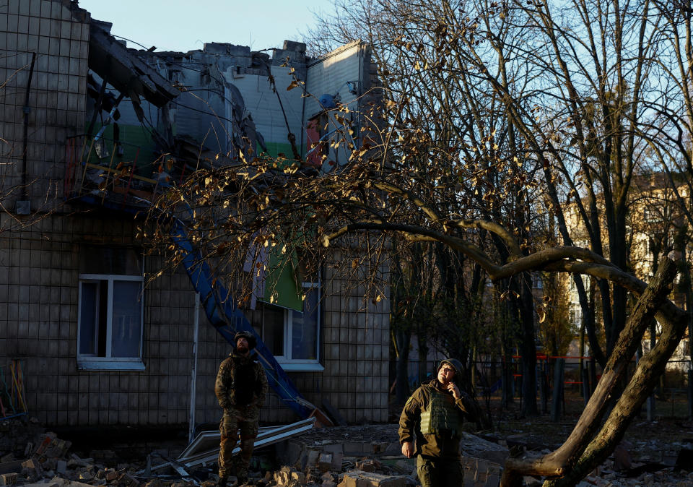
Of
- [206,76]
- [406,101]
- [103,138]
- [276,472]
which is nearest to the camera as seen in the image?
[406,101]

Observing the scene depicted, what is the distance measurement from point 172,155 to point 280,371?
410 cm

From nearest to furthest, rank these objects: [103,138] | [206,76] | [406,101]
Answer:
[406,101] → [103,138] → [206,76]

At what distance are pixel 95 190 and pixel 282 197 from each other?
509cm

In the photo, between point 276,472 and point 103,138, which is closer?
point 276,472

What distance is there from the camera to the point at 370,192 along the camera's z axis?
388 inches

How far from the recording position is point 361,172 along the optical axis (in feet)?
26.5

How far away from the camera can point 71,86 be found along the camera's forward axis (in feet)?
40.9

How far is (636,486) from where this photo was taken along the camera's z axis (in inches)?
432

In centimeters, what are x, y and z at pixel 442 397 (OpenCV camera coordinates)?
(84, 136, 708)

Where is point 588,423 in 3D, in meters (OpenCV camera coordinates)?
(2.05, 1.52, 6.78)

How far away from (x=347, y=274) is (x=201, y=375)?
3068 millimetres

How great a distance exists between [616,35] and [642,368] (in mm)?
10148

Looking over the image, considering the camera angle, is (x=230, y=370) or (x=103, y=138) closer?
(x=230, y=370)

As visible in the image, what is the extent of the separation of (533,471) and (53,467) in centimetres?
635

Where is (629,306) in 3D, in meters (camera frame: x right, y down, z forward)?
(12.45, 2.78, 35.22)

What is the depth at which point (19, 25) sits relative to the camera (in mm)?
12305

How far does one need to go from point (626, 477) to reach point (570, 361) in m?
47.2

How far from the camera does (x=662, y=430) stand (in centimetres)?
1889

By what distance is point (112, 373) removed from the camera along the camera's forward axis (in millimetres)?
12344

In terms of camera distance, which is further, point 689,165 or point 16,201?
point 689,165

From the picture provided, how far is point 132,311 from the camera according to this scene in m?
12.7

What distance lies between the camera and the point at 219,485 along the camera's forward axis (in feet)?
31.0
